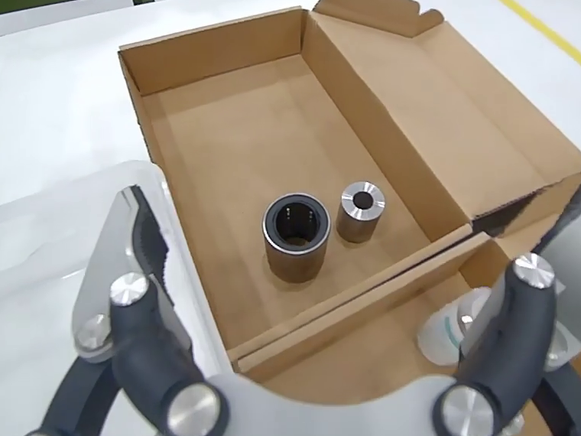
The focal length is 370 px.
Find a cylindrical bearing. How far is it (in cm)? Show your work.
Position in the image: (296, 220)
Opposite edges: (264, 238), (327, 238)
Span in the image = 327 - 264 = 63 px
Actual span: about 4.7 cm
Distance from the camera = focal length * actual span / span in the image = 370 * 4.7 / 63 = 27.6 cm
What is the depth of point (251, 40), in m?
0.436
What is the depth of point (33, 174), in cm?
35.6
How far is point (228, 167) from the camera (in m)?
0.380
